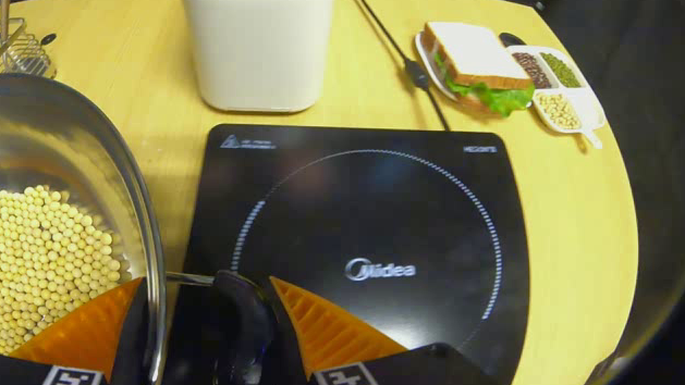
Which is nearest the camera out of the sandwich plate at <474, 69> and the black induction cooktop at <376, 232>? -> The black induction cooktop is closest.
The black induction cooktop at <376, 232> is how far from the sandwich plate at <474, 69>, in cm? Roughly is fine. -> 24 centimetres or so.
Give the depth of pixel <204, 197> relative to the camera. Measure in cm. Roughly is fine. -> It's 25 centimetres away.
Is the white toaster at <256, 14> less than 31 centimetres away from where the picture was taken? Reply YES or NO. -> YES
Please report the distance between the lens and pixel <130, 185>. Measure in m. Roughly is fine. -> Its depth is about 0.12 metres.
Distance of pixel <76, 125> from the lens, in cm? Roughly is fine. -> About 13 centimetres.
